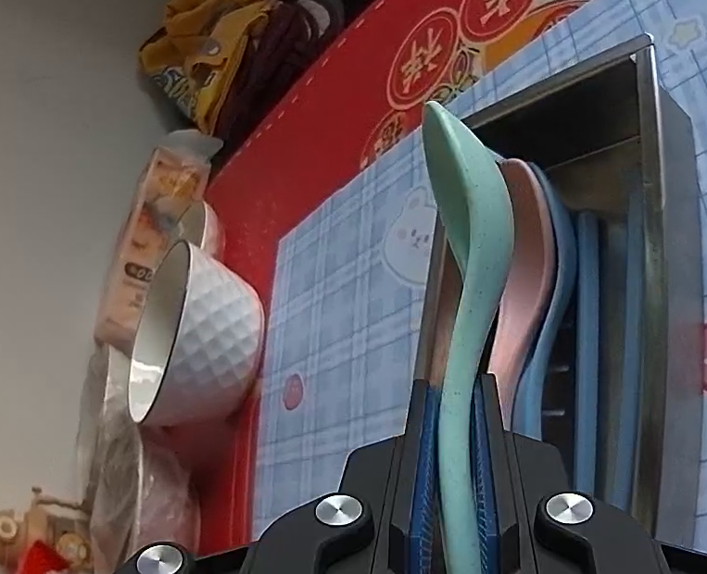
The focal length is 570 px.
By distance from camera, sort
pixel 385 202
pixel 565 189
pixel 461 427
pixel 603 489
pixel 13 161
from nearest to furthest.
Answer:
1. pixel 461 427
2. pixel 603 489
3. pixel 565 189
4. pixel 385 202
5. pixel 13 161

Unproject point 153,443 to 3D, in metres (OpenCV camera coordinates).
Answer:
(-0.157, 0.120, 0.413)

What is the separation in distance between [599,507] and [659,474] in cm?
5.3

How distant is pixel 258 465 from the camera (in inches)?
14.85

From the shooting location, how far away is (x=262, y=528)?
0.35 m

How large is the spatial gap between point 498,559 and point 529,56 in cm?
25.4

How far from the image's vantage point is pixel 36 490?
60.1cm

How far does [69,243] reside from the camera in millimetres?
768

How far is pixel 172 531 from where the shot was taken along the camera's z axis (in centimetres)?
39.5

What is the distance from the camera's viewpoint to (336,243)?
372 millimetres

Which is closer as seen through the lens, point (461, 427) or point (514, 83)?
point (461, 427)

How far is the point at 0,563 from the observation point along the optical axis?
1.671 feet

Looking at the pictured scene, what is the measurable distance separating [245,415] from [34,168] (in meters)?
0.60

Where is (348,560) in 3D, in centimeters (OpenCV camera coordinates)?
(-0.2, 3.9, 7.6)

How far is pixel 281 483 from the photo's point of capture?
340mm

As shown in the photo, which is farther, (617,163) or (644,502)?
(617,163)

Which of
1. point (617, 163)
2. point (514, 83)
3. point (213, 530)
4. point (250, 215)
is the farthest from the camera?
point (250, 215)

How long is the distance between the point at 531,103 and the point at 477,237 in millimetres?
97

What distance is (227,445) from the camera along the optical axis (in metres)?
0.43

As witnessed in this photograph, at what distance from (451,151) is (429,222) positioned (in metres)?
0.16

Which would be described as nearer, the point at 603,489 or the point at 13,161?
the point at 603,489

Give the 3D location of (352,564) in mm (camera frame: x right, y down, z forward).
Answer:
(-1, 39, 75)

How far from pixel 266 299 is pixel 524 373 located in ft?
0.96
